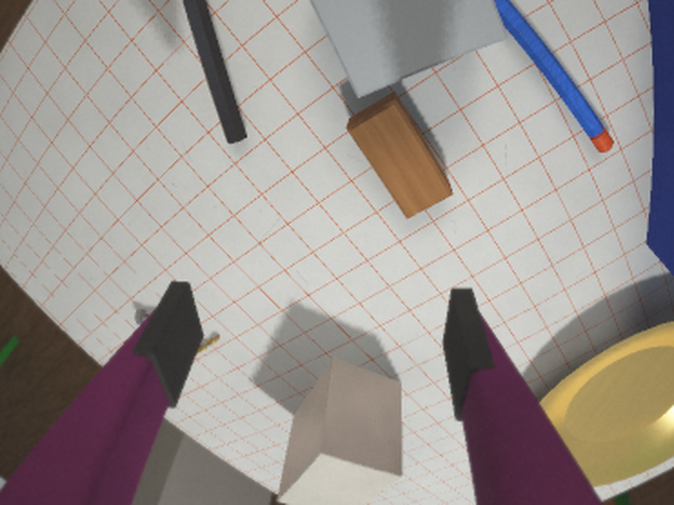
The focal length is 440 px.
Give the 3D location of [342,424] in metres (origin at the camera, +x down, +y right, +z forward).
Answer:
(0.079, 0.002, 0.195)

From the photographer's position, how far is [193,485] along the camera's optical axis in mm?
930

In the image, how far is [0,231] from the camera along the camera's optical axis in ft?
0.692

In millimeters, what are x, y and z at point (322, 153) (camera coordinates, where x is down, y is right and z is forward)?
(-39, -6, 171)

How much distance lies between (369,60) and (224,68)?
0.224ft

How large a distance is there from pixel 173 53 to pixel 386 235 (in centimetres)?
11.5

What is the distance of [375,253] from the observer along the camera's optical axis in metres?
0.192

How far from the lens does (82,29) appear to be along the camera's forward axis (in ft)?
0.492

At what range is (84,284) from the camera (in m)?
0.222

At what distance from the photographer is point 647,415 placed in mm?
235

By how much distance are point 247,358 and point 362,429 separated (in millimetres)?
76

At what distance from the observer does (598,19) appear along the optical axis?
0.423ft

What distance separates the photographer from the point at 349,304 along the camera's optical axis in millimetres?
209

